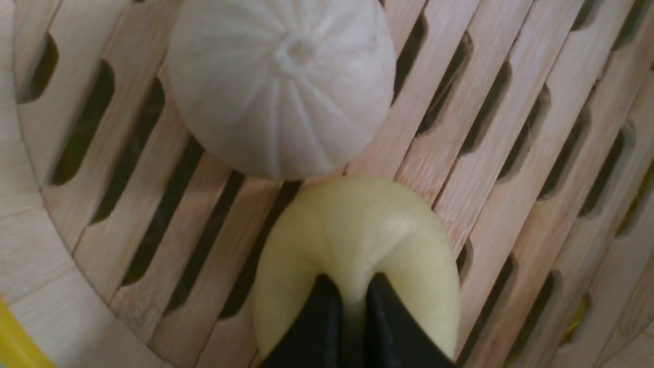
Pixel (115,118) or pixel (285,35): which one is farther away from the camera? Answer in a sentence. The more distant is pixel (115,118).
Report the depth value at pixel (397,22). [inches] Tell me briefly. About 5.1 in.
How much distance separates the camera from pixel (573,225), in inches? Answer in a sentence. The depth is 5.7 in.
What depth would a depth sensor at the camera report for pixel (439,136), in inches? Tell me briefly. Close to 5.3 in.
